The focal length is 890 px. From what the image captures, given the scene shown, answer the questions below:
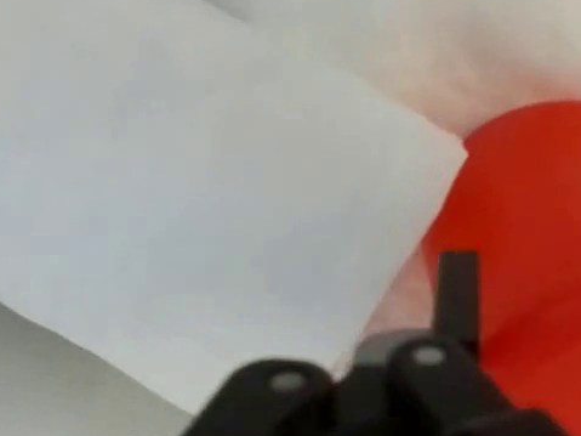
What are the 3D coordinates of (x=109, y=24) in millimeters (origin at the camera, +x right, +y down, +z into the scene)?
(-36, -39, 190)

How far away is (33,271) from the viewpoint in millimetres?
228

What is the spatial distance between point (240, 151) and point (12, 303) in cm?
7.8

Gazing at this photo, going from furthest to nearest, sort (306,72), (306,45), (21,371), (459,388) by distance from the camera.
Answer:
(21,371)
(306,45)
(306,72)
(459,388)

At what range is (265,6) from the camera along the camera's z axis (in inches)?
8.21

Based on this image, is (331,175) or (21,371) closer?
(331,175)

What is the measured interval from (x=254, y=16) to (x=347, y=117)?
1.51 inches

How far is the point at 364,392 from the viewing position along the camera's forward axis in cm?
12.3

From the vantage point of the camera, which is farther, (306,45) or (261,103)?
(306,45)

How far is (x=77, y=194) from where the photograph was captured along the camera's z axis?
21.2 centimetres

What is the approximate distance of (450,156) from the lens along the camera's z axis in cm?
19.0

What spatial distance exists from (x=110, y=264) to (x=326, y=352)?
2.16 inches

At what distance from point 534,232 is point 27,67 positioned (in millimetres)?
110

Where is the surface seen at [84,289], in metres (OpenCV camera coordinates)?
(-0.048, 0.017, 0.226)

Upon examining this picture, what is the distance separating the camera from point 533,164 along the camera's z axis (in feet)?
0.642

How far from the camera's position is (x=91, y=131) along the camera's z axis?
0.665ft

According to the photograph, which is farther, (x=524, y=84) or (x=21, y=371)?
(x=21, y=371)

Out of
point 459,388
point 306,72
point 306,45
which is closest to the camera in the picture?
point 459,388

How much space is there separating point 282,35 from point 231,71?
0.087 feet

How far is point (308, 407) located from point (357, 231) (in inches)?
3.42

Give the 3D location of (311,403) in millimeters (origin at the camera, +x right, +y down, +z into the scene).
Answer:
(3, 23, 112)

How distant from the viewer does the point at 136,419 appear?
0.350 m

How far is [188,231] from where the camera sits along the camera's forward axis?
0.208 meters
